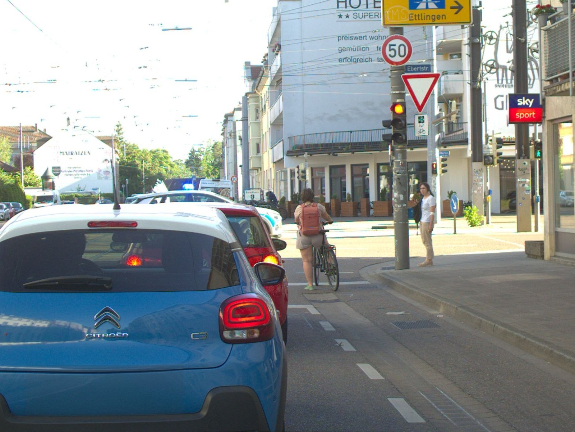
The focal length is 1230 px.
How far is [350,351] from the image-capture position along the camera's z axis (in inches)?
486

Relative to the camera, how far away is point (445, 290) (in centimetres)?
1783

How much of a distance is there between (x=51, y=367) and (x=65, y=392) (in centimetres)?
13

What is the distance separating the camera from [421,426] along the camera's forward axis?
8.33m

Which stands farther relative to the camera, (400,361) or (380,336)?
(380,336)

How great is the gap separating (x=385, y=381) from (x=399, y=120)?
64.6 m

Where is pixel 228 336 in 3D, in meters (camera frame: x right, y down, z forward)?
(-0.28, 0.56, 5.75)

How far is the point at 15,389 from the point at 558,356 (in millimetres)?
6458

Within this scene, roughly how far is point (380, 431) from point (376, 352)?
4.30 m

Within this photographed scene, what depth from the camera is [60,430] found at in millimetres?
5483

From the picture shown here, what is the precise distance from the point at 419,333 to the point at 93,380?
878 centimetres

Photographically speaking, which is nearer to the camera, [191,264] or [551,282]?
[191,264]

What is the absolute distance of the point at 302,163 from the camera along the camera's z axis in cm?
7411

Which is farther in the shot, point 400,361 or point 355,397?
point 400,361

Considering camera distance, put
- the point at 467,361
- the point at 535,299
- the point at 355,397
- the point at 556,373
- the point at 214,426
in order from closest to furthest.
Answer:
the point at 214,426 → the point at 355,397 → the point at 556,373 → the point at 467,361 → the point at 535,299

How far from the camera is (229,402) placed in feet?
18.2

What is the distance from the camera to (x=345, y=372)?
10.9m

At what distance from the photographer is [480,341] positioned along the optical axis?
12726 millimetres

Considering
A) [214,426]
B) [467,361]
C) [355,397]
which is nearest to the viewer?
[214,426]

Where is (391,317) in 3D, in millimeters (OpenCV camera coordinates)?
(1335, 1288, 15790)

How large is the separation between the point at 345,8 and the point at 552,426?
6719 centimetres

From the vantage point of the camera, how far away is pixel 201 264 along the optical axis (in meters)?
5.81

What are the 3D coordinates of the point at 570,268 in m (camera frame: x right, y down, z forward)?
(4.80, 0.88, 20.84)
